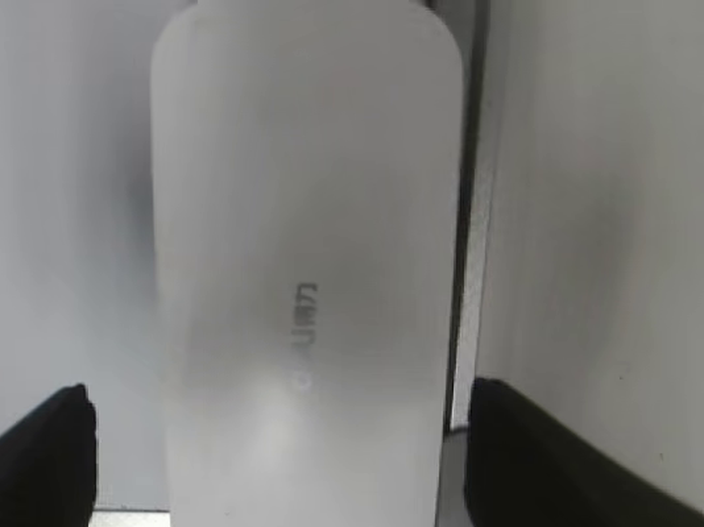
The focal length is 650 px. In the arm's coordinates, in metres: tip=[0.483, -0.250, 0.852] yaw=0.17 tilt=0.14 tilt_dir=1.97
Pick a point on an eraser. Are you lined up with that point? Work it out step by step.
Eraser: pixel (303, 303)
Spot straight below the gripper: (280, 367)
Offset right in the image ~ 0.006 m
Offset up in the image ~ 0.015 m
Image right, in the arm's axes = (cos(yaw), sin(yaw)) = (cos(0.17), sin(0.17)) = (0.986, 0.169)
Image up, in the arm's axes = (-sin(yaw), cos(yaw)) = (-0.169, 0.986)
Move = offset right * image right + offset up * image up = 0.006 * (0.986, 0.169) + 0.015 * (-0.169, 0.986) = (0.003, 0.016) m
Goal = tip + move = (0.483, -0.250) + (0.003, 0.016) = (0.486, -0.234) m
Distance to move = sqrt(0.003**2 + 0.016**2) = 0.016 m
Lined up (within 0.02 m)? 0.016 < 0.02, so yes
